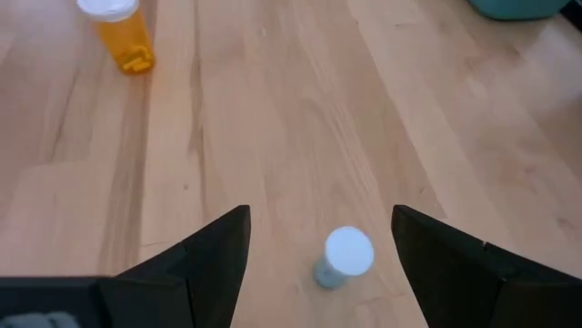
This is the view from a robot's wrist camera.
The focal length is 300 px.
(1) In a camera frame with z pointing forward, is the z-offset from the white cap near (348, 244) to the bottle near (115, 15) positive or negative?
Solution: Positive.
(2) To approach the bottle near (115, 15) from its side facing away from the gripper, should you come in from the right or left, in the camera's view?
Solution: Left.
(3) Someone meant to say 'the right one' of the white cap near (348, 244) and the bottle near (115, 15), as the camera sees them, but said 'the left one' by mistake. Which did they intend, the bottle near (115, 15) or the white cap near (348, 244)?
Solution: The white cap.
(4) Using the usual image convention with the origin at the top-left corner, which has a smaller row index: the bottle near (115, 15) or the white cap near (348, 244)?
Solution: The bottle.
